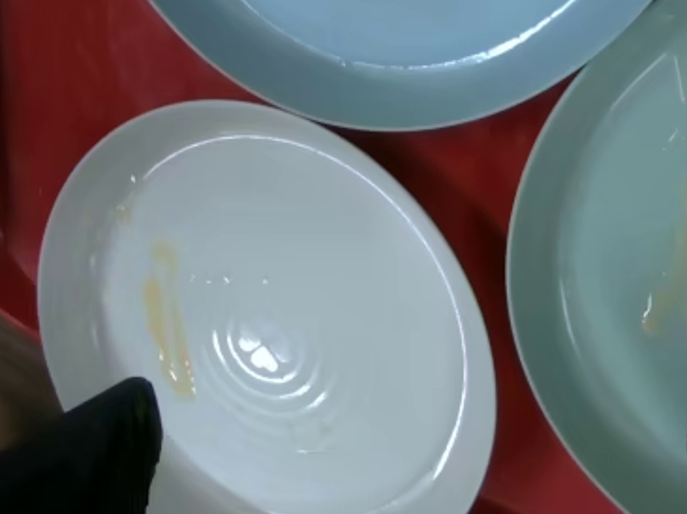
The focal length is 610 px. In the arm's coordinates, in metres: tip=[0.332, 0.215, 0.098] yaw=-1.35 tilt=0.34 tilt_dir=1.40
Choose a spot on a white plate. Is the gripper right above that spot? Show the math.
White plate: pixel (239, 237)
Going straight down, the gripper lands at: (521, 222)
Error right in the image ≈ -0.105 m
Error up in the image ≈ -0.024 m
Image right, in the arm's axes = (cos(yaw), sin(yaw)) = (cos(-1.35), sin(-1.35)) = (0.219, -0.976)
Image up, in the arm's axes = (-sin(yaw), cos(yaw)) = (0.976, 0.219)
Move = error right × image right + error up × image up = -0.105 × (0.219, -0.976) + (-0.024) × (0.976, 0.219) = (-0.046, 0.097) m
Target = tip + move = (0.332, 0.215) + (-0.046, 0.097) = (0.286, 0.312) m
Length of the move = √((-0.046)² + 0.097²) = 0.107 m
Lined up (within 0.02 m)? 0.107 ≥ 0.02, so no
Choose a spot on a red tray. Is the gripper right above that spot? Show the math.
Red tray: pixel (61, 59)
Going straight down, the gripper lands at: (521, 222)
Error right in the image ≈ -0.188 m
Error up in the image ≈ 0.037 m
Image right, in the arm's axes = (cos(yaw), sin(yaw)) = (cos(-1.35), sin(-1.35)) = (0.219, -0.976)
Image up, in the arm's axes = (-sin(yaw), cos(yaw)) = (0.976, 0.219)
Move = error right × image right + error up × image up = -0.188 × (0.219, -0.976) + 0.037 × (0.976, 0.219) = (-0.005, 0.192) m
Target = tip + move = (0.332, 0.215) + (-0.005, 0.192) = (0.327, 0.407) m
Length of the move = √((-0.005)² + 0.192²) = 0.192 m
Lined up (within 0.02 m)? 0.192 ≥ 0.02, so no
